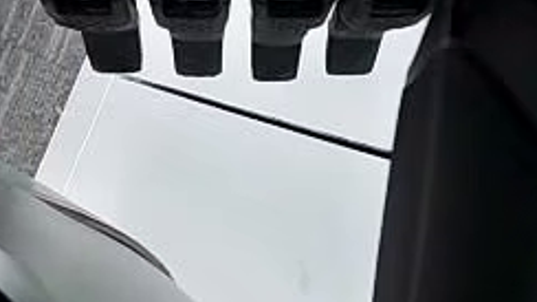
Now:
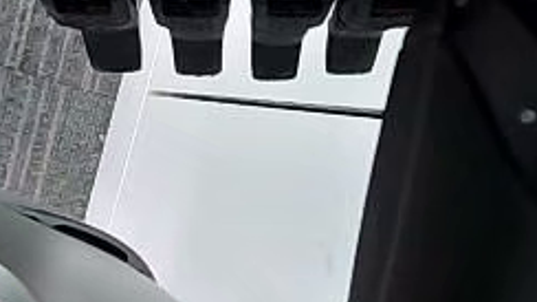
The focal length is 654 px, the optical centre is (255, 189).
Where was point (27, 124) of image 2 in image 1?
out of view
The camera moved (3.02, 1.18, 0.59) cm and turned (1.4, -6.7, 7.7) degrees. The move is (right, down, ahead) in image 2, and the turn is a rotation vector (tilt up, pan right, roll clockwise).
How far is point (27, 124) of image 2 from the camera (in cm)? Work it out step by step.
Match in image 1: out of view, so can't triangulate
Depth ≈ 63.0 cm
